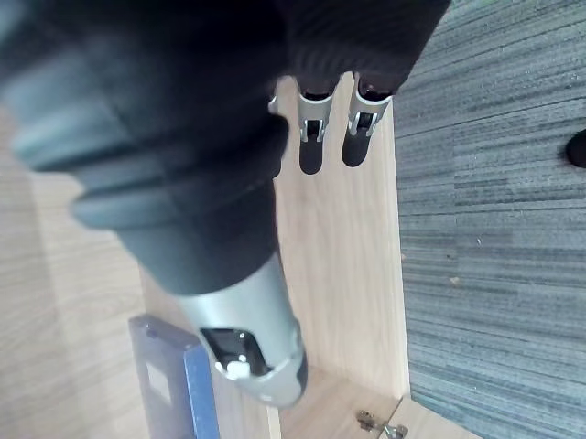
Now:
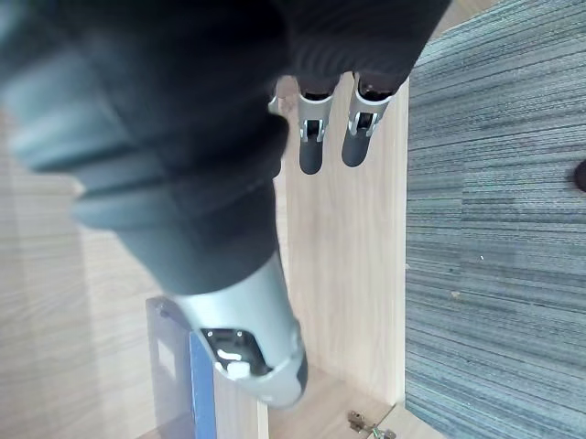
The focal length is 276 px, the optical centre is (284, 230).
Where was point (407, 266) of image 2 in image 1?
[403, 256]
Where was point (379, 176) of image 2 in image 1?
[369, 166]
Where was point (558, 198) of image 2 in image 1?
[552, 175]
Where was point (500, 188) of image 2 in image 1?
[492, 170]
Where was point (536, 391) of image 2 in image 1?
[542, 370]
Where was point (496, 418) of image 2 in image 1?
[504, 399]
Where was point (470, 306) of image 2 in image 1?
[470, 291]
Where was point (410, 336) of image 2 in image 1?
[411, 326]
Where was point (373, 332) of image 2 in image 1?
[374, 327]
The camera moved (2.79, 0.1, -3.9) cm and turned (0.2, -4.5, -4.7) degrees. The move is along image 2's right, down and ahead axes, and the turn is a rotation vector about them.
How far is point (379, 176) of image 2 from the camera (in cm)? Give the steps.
Same point in image 1: (369, 166)
Lens distortion: small
Corrected for the turn = (369, 166) rotated by (-0.2, 4.5, 4.7) degrees = (398, 173)
Parallax in x = 398 − 379 = 19 px
Pixels from centre = 398 − 284 = 114 px
Depth = (focal length × move right − pixels from centre × move ahead) / parallax = (276 × 2.79 − 114 × (-3.9)) / 19 = (770.04 − (-444.6)) / 19 = 1214.64 / 19 = 63.9 cm
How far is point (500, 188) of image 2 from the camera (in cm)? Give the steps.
Same point in image 1: (492, 170)
Lens distortion: small
Corrected for the turn = (492, 170) rotated by (-0.2, 4.5, 4.7) degrees = (533, 186)
Parallax in x = 533 − 500 = 33 px
Pixels from centre = 533 − 284 = 249 px
Depth = (focal length × move right − pixels from centre × move ahead) / parallax = (276 × 2.79 − 249 × (-3.9)) / 33 = (770.04 − (-971.1)) / 33 = 1741.14 / 33 = 52.8 cm
